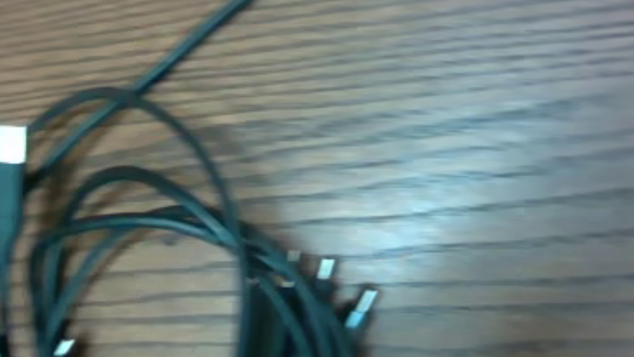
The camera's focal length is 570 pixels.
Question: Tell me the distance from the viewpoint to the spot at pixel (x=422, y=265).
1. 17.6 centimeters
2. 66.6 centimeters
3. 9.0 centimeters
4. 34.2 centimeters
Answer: 1. 17.6 centimeters

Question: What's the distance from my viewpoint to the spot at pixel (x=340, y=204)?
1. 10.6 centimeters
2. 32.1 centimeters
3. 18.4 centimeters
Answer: 3. 18.4 centimeters

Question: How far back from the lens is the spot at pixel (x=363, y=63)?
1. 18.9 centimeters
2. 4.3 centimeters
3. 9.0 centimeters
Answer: 1. 18.9 centimeters

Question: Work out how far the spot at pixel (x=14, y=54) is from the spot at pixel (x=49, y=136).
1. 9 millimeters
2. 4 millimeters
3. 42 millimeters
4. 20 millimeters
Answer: 3. 42 millimeters

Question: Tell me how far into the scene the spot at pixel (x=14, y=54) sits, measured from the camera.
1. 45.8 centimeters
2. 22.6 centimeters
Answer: 2. 22.6 centimeters

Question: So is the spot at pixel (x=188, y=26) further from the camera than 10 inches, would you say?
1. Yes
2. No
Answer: 2. No

